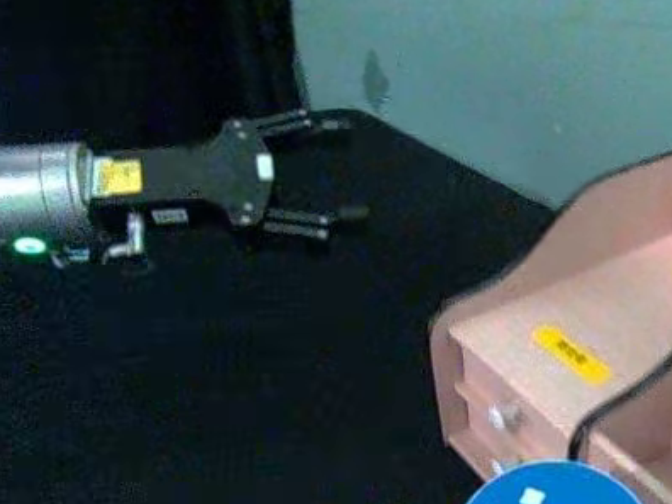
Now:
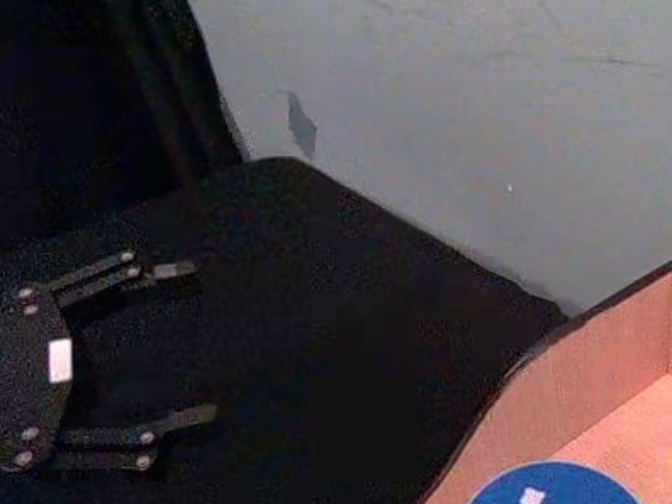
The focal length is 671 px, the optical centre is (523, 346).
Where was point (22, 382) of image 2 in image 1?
[239, 177]
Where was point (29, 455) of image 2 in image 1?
[248, 218]
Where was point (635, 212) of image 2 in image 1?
[656, 142]
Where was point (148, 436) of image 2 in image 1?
[324, 221]
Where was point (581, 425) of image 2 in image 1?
[615, 252]
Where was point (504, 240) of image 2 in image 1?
[546, 173]
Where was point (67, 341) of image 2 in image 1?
[269, 156]
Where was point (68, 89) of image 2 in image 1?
[175, 31]
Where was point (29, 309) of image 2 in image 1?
[241, 135]
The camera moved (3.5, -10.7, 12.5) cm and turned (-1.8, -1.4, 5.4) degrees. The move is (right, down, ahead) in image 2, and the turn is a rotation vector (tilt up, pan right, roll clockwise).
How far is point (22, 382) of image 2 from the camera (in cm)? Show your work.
In image 1: (239, 177)
Lens distortion: small
Corrected for the turn = (239, 177) rotated by (1.8, 1.4, -5.4) degrees = (240, 183)
Parallax in x = 240 - 22 = 218 px
Pixels from centre = 240 - 523 = -283 px
Depth = (focal length * move right - pixels from centre * move ahead) / parallax = (671 * 3.5 - (-283) * 12.5) / 218 = (2348.5 - (-3537.5)) / 218 = 5886 / 218 = 27.0 cm
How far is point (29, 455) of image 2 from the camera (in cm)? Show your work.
In image 1: (248, 218)
Lens distortion: small
Corrected for the turn = (248, 218) rotated by (1.8, 1.4, -5.4) degrees = (254, 223)
Parallax in y = 223 - 455 = -232 px
Pixels from centre = 223 - 346 = -123 px
Depth = (focal length * move down - pixels from centre * move ahead) / parallax = (671 * (-10.7) - (-123) * 12.5) / (-232) = (-7179.7 - (-1537.5)) / (-232) = -5642.2 / (-232) = 24.3 cm
